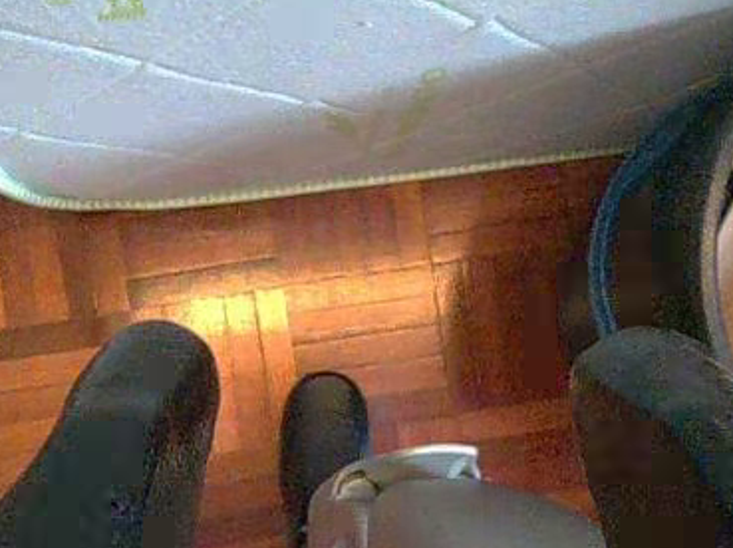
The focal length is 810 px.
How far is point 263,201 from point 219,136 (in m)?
0.19

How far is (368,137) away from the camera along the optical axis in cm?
50.2

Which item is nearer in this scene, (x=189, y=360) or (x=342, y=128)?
(x=189, y=360)

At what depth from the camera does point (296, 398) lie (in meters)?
0.62

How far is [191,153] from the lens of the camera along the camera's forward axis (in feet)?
1.56

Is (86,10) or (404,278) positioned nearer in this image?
(86,10)

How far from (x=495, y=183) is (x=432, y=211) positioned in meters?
0.06

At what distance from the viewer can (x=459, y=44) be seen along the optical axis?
0.37m

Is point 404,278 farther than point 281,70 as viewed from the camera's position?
Yes

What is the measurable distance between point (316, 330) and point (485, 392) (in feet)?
0.48

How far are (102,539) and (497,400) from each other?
1.990 ft

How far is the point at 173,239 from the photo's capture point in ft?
2.07

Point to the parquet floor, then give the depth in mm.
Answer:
(233, 338), 632 mm

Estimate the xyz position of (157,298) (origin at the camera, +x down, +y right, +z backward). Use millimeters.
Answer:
(20, -166, -628)

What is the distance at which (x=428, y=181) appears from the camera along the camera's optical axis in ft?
2.13

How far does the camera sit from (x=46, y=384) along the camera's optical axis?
0.62 metres

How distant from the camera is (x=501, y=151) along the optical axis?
0.60 metres

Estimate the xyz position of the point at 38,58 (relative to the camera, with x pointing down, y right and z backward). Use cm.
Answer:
(-8.3, -12.8, -31.1)
